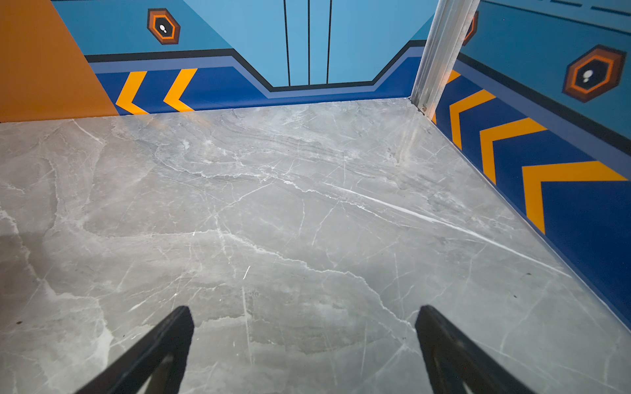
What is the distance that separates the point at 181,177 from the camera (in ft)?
0.896

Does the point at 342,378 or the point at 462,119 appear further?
the point at 462,119

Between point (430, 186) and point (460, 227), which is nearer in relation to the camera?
point (460, 227)

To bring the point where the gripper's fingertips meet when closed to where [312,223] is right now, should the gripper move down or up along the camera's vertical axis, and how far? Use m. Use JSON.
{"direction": "up", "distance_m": 0.020}

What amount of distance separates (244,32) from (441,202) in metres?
0.361

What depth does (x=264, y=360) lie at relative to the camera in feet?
0.496

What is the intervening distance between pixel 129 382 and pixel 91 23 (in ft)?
1.528

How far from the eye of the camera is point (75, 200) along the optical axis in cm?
25.0

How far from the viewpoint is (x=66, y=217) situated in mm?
234

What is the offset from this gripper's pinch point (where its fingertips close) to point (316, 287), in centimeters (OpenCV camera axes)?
(0.6, 2.4, 8.9)

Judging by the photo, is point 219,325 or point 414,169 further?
point 414,169

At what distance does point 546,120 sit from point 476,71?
0.122 metres

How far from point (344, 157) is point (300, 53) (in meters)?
0.197

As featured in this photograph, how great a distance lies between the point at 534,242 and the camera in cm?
20.9

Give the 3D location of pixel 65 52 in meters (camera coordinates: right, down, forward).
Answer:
(-0.374, -0.200, 0.337)

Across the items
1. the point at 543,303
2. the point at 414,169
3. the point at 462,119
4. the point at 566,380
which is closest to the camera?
the point at 566,380

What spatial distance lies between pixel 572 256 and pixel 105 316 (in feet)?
1.487

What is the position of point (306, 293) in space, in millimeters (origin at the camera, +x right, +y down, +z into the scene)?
(-4, 78, 180)

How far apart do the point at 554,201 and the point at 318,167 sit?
274 millimetres

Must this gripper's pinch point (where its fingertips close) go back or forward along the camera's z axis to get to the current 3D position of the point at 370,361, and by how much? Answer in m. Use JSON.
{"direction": "forward", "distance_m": 0.056}

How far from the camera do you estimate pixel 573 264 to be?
24.4cm

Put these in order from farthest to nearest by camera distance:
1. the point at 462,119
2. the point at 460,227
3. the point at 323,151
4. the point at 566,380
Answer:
the point at 462,119 → the point at 323,151 → the point at 460,227 → the point at 566,380

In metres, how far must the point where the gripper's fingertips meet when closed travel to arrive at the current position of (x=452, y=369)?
0.056

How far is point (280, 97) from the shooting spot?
40.8 cm

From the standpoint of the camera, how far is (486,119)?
0.322 meters

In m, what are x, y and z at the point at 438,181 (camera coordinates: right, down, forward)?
(0.154, -0.011, 0.266)

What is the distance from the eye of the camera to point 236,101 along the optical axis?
40.4 centimetres
